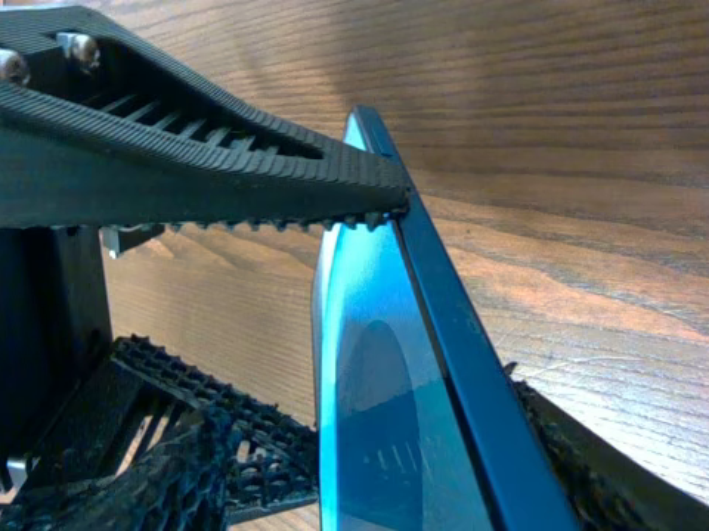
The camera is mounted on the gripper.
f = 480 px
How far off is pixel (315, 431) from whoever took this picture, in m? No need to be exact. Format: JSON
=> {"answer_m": 0.13}
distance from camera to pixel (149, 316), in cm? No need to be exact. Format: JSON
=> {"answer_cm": 39}
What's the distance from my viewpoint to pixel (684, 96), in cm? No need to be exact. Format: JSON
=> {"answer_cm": 18}
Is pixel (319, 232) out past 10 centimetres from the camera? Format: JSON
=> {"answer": true}
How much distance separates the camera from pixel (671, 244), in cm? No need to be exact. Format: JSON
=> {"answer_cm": 18}
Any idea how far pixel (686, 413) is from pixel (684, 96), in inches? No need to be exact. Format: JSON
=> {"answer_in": 5}
